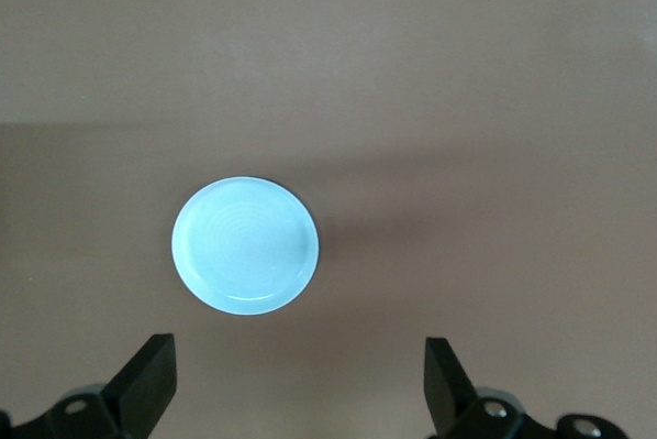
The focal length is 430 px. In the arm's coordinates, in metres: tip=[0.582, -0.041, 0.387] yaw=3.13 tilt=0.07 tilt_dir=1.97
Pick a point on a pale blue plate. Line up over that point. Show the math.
Pale blue plate: pixel (245, 243)
Spot straight below the gripper: (312, 186)
Error right in the picture ~ -0.089 m
Error up in the picture ~ -0.074 m
Picture right, in the arm's axes = (cos(yaw), sin(yaw)) = (cos(3.13), sin(3.13)) = (-1.000, 0.012)
Picture up, in the arm's axes = (-sin(yaw), cos(yaw)) = (-0.012, -1.000)
Move = error right * picture right + error up * picture up = -0.089 * (-1.000, 0.012) + (-0.074) * (-0.012, -1.000) = (0.090, 0.073) m
Target = tip + move = (0.582, -0.041) + (0.090, 0.073) = (0.672, 0.032) m
Length of the move = sqrt(0.090**2 + 0.073**2) = 0.116 m
Lined up already (within 0.02 m)? 0.116 >= 0.02, so no
